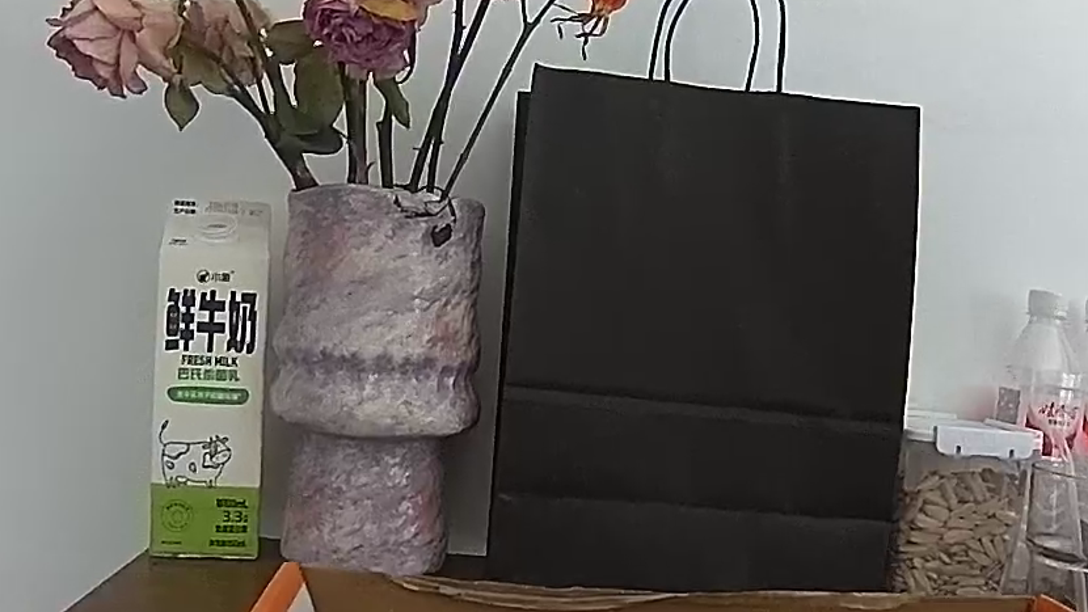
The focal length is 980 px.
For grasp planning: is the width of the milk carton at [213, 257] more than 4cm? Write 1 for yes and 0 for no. 1
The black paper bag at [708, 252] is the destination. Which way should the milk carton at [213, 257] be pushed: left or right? right
